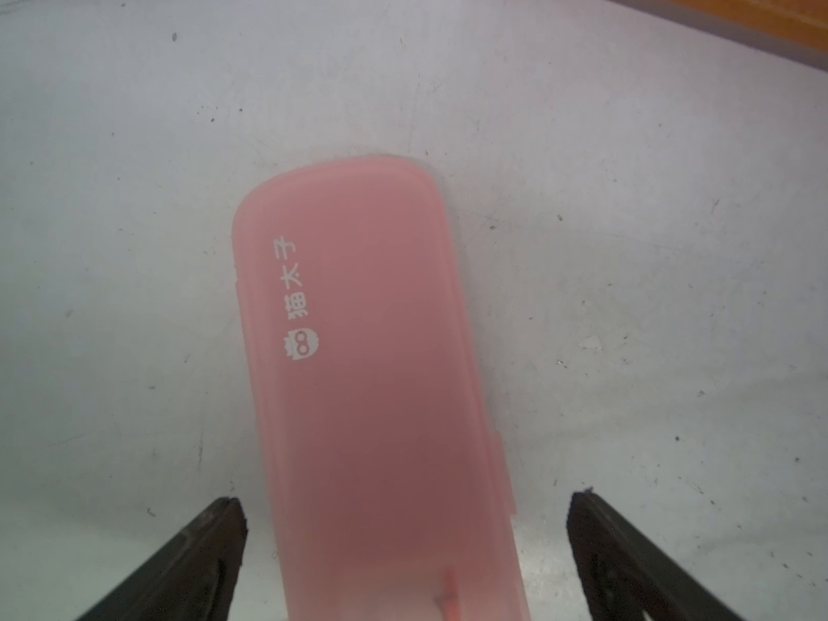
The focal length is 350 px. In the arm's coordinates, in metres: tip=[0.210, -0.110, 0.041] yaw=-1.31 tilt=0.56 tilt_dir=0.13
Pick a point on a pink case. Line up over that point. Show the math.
Pink case: pixel (390, 492)
Where the gripper would land: (388, 472)
Offset right in the image ~ 0.001 m
Offset up in the image ~ -0.008 m
Image right, in the arm's axes = (cos(yaw), sin(yaw)) = (cos(-1.31), sin(-1.31)) = (0.258, -0.966)
Image up, in the arm's axes = (-sin(yaw), cos(yaw)) = (0.966, 0.258)
Move = offset right * image right + offset up * image up = 0.001 * (0.258, -0.966) + (-0.008) * (0.966, 0.258) = (-0.007, -0.003) m
Goal = tip + move = (0.210, -0.110) + (-0.007, -0.003) = (0.203, -0.113) m
Length of the move = sqrt((-0.007)**2 + (-0.003)**2) = 0.008 m
Already lined up (within 0.02 m)? 0.008 < 0.02, so yes
